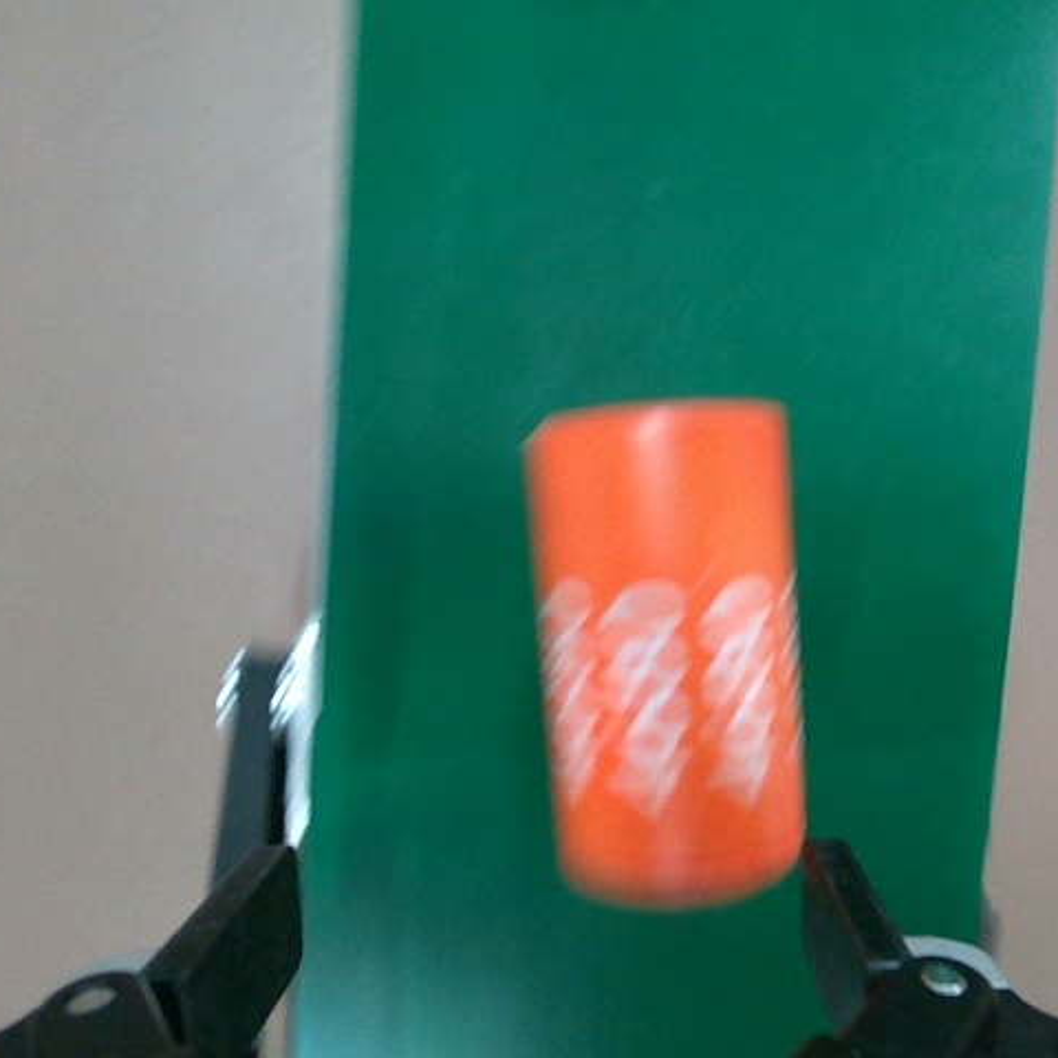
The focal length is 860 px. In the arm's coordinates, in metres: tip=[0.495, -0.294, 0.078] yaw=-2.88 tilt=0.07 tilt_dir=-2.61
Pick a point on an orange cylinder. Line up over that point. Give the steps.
Orange cylinder: pixel (666, 651)
Where the gripper would land: (557, 825)
Offset right in the picture ≈ 0.020 m
Offset up in the picture ≈ 0.044 m
Picture right, in the arm's axes = (cos(yaw), sin(yaw)) = (cos(-2.88), sin(-2.88)) = (-0.966, -0.259)
Picture up, in the arm's axes = (-sin(yaw), cos(yaw)) = (0.259, -0.966)
Move = offset right · picture right + offset up · picture up = 0.020 · (-0.966, -0.259) + 0.044 · (0.259, -0.966) = (-0.008, -0.048) m
Goal = tip + move = (0.495, -0.294) + (-0.008, -0.048) = (0.487, -0.342) m
Length of the move = √((-0.008)² + (-0.048)²) = 0.049 m
Already lined up (within 0.02 m)? 0.049 ≥ 0.02, so no
